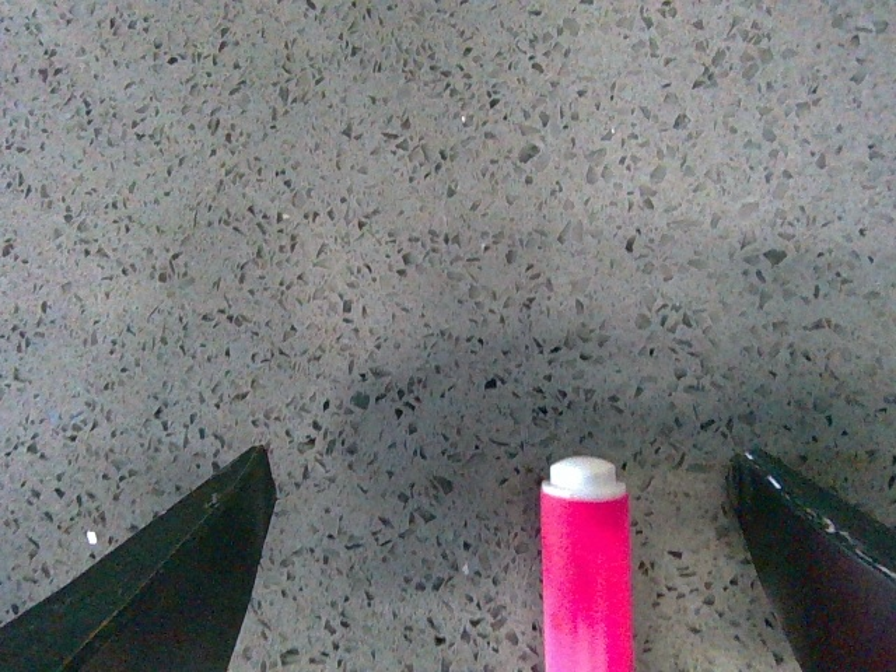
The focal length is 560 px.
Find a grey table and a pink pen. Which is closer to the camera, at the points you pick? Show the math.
Grey table: pixel (422, 210), depth: about 10.9 cm
Pink pen: pixel (587, 574), depth: about 8.8 cm
Compare the depths: 8.8 < 10.9
Closer to the camera: pink pen
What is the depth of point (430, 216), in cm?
10.9
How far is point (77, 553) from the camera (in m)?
0.112
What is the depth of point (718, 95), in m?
0.103
